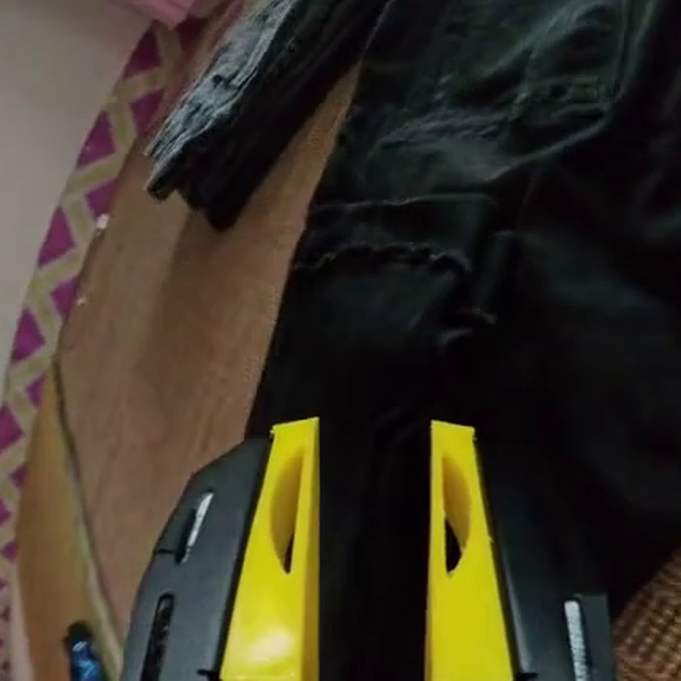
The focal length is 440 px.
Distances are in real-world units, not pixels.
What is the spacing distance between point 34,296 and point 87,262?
34.4cm

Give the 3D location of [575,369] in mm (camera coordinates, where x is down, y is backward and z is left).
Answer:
(12, -222, -127)

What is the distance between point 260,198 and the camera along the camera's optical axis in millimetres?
632

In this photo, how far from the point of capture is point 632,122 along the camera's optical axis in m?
0.23

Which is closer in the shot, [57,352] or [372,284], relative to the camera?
[372,284]

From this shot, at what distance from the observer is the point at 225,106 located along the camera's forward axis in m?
0.58

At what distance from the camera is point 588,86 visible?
0.25 metres

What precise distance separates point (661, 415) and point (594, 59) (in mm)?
249

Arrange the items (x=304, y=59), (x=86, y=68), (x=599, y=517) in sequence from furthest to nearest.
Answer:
1. (x=86, y=68)
2. (x=304, y=59)
3. (x=599, y=517)

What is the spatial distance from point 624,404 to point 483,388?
8.3 cm

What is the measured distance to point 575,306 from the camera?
23.0cm

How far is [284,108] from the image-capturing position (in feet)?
1.89

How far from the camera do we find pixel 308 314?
0.40 meters

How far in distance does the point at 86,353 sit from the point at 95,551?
692 mm

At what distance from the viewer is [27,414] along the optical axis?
73.63 inches

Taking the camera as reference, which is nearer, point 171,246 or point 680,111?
point 680,111

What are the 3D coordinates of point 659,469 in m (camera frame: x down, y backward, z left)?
(0.057, -0.177, -0.156)

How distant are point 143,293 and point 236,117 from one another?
1.709 feet

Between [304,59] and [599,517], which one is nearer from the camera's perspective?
[599,517]

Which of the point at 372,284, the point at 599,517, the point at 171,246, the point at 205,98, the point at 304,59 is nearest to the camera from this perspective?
the point at 599,517

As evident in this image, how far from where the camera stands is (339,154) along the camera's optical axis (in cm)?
44.1

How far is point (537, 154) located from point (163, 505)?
622 mm

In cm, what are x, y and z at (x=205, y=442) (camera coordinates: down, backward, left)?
(12.5, -54.8, 17.5)
